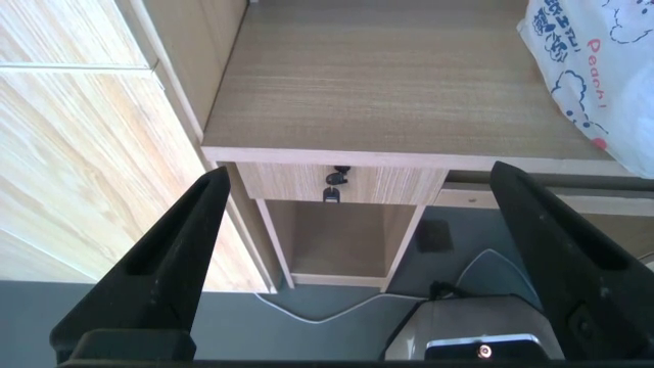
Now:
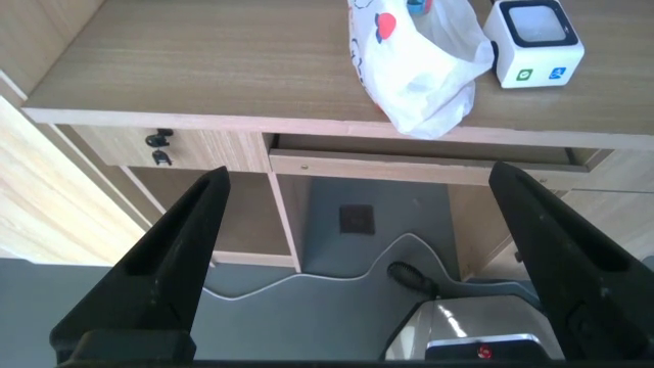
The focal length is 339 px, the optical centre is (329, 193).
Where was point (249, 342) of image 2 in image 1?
out of view
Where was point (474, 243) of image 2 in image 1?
hidden
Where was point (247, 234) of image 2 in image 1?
[332, 255]
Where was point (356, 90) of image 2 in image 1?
[559, 124]
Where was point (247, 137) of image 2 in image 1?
[431, 173]
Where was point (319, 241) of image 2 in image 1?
hidden
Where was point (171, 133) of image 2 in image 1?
[346, 169]
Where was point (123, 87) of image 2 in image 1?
[304, 121]
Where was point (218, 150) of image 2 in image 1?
[388, 184]
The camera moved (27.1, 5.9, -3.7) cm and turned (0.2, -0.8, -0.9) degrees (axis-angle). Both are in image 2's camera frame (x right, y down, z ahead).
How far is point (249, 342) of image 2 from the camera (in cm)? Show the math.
Same point in image 1: out of view, so can't triangulate
Depth by eye: about 97.4 cm
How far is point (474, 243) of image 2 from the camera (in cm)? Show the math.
Same point in image 1: hidden, so can't triangulate
Depth by eye: about 95.7 cm
